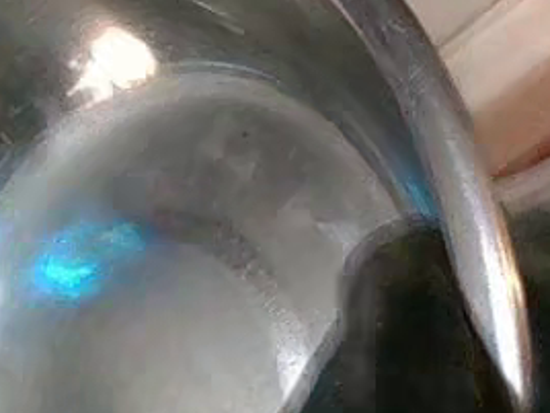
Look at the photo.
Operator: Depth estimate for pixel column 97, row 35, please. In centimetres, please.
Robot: 16.3cm
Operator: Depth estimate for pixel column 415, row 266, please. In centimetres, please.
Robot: 7.6cm
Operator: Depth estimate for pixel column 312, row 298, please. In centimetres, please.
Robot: 13.2cm
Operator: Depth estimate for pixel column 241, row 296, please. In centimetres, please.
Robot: 14.4cm
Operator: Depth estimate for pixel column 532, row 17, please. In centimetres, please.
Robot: 36.4cm
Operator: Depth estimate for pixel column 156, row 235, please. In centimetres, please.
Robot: 16.2cm
